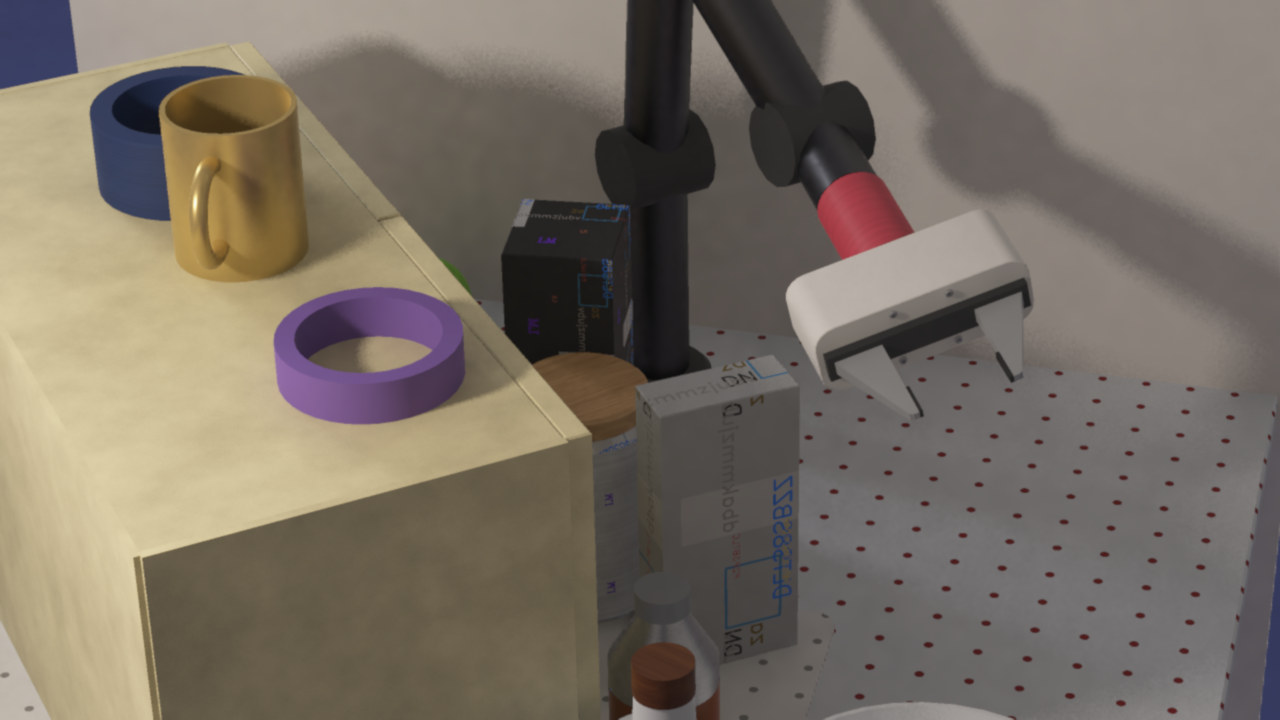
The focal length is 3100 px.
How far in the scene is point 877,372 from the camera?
5.699 feet

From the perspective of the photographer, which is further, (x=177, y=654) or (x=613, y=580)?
(x=613, y=580)

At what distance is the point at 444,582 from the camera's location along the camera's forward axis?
154.8cm

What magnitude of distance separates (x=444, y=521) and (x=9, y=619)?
1.397 feet

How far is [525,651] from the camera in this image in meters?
1.592

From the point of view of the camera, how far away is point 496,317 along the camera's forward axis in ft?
7.155

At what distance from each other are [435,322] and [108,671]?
24.5cm

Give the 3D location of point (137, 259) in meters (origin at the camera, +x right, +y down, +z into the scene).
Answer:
(-0.277, -0.055, 1.709)

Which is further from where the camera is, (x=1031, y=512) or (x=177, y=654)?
(x=1031, y=512)

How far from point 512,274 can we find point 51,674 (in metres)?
0.357

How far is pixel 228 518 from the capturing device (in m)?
1.489

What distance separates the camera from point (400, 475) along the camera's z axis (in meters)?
1.518

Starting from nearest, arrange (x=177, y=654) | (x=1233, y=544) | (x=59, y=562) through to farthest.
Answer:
1. (x=177, y=654)
2. (x=59, y=562)
3. (x=1233, y=544)

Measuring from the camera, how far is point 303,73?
7.038ft

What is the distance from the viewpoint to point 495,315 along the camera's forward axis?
85.95 inches

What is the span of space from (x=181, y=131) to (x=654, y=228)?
42.0 cm

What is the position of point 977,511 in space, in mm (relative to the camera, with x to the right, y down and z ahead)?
(213, 96, 1962)
